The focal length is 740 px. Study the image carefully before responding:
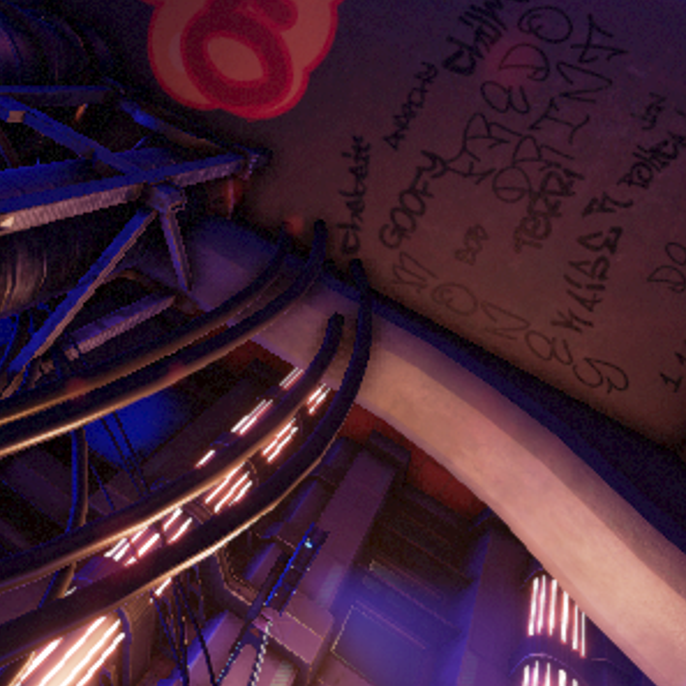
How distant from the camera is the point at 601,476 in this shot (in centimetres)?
799

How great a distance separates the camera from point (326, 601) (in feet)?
31.5

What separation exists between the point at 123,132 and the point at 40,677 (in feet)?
25.3

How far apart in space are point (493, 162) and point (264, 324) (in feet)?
13.9

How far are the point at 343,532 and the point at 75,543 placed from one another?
273 inches

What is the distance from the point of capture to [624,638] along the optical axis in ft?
24.8

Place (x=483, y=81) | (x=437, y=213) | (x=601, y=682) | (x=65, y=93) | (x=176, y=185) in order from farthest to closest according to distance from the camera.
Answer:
(x=601, y=682) → (x=437, y=213) → (x=483, y=81) → (x=65, y=93) → (x=176, y=185)

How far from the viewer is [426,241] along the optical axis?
1012cm

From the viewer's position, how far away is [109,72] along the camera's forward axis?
33.4 ft

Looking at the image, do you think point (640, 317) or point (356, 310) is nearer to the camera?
point (356, 310)

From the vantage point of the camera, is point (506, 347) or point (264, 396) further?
point (264, 396)

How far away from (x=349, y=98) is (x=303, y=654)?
22.4 ft

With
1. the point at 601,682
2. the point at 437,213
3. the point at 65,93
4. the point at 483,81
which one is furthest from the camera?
the point at 601,682

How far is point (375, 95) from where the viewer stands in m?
9.69

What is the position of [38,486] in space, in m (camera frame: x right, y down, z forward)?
(-4.03, 1.88, 9.29)

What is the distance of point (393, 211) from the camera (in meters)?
10.1

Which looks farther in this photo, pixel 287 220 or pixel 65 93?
pixel 287 220

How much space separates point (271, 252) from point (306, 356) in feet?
4.52

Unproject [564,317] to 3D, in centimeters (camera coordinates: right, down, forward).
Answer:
(266, -37, 998)

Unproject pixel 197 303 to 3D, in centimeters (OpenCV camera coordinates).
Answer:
(-197, -54, 961)

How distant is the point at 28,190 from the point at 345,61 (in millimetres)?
4941

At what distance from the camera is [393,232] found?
402 inches

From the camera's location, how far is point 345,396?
22.7 ft
